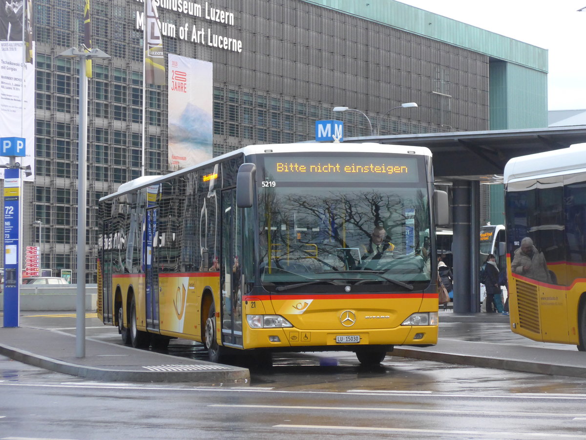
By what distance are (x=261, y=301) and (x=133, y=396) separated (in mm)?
2658

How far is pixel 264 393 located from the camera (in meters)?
11.2

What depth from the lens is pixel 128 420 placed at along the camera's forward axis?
8.78 metres

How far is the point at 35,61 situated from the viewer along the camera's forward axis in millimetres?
73125

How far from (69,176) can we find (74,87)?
663 centimetres

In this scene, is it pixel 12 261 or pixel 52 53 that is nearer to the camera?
pixel 12 261

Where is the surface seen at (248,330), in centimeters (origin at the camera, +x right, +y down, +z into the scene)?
(-57, 142, 1314)

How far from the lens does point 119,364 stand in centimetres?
1393

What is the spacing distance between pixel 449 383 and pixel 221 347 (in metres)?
3.78

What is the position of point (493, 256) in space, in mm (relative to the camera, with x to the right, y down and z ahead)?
(6473, 1175, 33125)

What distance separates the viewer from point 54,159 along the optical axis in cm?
7506

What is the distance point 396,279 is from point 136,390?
375cm

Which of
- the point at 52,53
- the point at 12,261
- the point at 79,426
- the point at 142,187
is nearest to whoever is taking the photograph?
the point at 79,426

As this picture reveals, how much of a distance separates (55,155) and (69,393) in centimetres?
6580

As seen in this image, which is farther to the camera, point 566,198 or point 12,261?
point 12,261

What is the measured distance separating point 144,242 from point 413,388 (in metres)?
8.26

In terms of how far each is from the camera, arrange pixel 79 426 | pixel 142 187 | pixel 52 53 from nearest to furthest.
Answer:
pixel 79 426 < pixel 142 187 < pixel 52 53

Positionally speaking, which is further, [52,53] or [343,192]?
[52,53]

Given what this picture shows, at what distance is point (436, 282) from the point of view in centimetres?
1355

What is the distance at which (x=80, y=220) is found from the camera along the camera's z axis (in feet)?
50.0

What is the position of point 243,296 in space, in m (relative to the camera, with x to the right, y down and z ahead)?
(-0.64, 0.99, 13.31)

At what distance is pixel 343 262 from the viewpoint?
13.2 meters

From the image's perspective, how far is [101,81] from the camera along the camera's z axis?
7788cm
